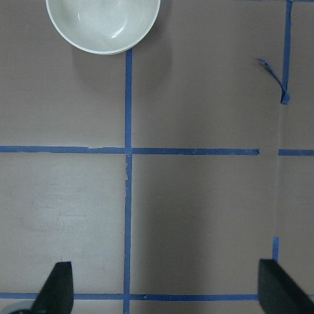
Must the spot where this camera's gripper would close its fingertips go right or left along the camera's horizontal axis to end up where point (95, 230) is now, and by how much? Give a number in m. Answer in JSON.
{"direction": "left", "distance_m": 0.103}

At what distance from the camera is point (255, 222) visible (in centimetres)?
50.1

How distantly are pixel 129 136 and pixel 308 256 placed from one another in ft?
1.162

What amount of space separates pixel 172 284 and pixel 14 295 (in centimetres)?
26.0

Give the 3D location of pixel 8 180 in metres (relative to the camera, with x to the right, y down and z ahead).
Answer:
(-0.237, 0.037, 0.470)

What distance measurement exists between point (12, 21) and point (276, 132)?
447 millimetres

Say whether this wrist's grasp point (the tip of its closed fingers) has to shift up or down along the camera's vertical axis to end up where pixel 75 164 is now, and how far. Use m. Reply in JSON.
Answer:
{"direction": "up", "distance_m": 0.046}

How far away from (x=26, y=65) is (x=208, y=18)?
0.953ft

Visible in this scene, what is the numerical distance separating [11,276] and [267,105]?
0.495 metres

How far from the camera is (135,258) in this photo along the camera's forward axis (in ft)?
1.616

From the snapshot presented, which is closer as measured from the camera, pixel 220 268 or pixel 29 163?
pixel 29 163

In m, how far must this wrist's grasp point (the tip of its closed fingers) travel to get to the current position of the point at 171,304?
0.389

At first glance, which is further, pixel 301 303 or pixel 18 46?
pixel 18 46

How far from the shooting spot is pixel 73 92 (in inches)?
18.41

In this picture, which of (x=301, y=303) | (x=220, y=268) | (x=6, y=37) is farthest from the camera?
(x=220, y=268)

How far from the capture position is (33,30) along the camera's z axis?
457 millimetres

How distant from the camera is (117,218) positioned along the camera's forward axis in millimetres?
486

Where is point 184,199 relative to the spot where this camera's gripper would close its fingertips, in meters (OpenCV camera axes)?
(0.040, 0.011, 0.331)

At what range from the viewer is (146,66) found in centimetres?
47.3

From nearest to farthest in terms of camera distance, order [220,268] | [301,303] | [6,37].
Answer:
[301,303] → [6,37] → [220,268]

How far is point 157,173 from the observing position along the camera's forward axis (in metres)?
0.485

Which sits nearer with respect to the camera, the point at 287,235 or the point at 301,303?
the point at 301,303

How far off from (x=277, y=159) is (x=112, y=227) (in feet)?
0.941

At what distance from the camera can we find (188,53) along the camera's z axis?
0.475 meters

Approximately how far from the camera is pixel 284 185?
0.499 meters

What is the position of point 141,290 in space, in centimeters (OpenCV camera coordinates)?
(-2.5, 22.0, 49.7)

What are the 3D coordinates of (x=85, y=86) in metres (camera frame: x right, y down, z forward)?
(-0.112, -0.110, 0.468)
